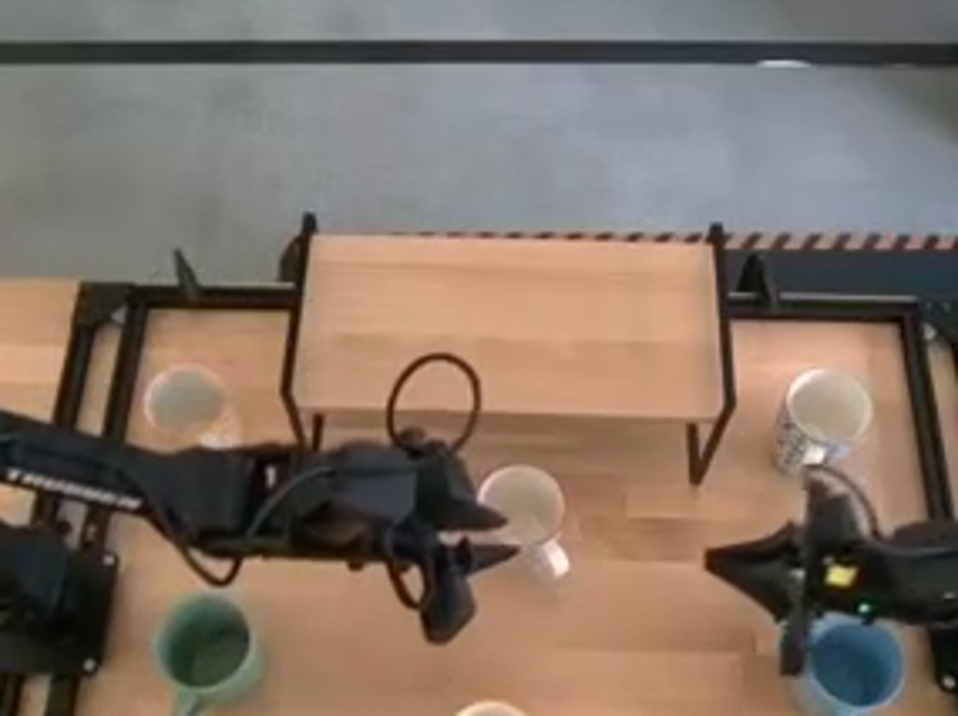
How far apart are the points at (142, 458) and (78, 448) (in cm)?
4.3
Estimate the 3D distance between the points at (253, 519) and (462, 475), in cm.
16.2
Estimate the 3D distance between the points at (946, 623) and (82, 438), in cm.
67.6
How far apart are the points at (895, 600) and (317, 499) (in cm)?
47.1
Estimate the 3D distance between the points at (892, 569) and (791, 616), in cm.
9.6
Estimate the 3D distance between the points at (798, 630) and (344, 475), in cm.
37.7
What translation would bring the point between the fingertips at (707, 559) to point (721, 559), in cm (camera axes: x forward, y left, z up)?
0.1, -1.2, 0.0
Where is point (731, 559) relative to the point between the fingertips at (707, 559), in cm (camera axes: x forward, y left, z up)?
-0.2, -2.0, 0.0
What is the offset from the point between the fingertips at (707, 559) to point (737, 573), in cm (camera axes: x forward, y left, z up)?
-2.5, -2.1, -1.0
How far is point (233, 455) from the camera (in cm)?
78.2
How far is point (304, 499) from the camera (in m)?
0.77
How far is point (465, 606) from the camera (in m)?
0.82
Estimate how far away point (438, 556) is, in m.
0.85
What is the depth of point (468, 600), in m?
0.82
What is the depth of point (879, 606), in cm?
87.7
